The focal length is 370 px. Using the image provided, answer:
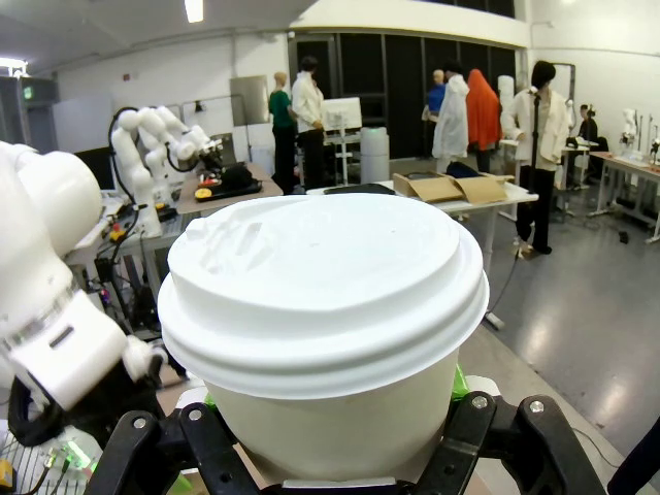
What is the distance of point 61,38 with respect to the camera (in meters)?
3.041

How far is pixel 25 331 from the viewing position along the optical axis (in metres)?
0.186

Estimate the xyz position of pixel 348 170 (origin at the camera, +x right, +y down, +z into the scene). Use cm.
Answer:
(26.8, -125.7, 546.6)

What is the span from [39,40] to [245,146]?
3725 millimetres

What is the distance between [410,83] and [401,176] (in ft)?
18.140

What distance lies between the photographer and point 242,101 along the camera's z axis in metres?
5.718

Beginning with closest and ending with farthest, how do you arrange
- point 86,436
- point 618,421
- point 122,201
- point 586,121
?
point 86,436, point 618,421, point 122,201, point 586,121

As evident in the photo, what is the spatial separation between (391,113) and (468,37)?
7.431 ft

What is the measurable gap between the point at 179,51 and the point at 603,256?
254.07 inches

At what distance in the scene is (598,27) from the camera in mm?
4218

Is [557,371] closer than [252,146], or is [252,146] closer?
[557,371]

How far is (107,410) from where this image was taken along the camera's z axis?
231 mm

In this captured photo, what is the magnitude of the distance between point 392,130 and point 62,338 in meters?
7.087

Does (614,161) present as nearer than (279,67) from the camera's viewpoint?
Yes

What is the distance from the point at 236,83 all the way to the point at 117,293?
4.683 meters

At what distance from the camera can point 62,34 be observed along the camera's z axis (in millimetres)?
2897

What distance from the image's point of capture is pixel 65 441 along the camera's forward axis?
623mm

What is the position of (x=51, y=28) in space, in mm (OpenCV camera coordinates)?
(-2833, -2312, 2525)

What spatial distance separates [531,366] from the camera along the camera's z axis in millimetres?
1877

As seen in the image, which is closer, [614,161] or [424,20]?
[614,161]

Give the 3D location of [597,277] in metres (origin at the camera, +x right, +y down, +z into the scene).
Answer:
(2.301, 0.189, 2.663)

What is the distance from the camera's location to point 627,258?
293.1cm

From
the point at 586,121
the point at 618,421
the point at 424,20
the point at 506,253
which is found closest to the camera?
the point at 618,421
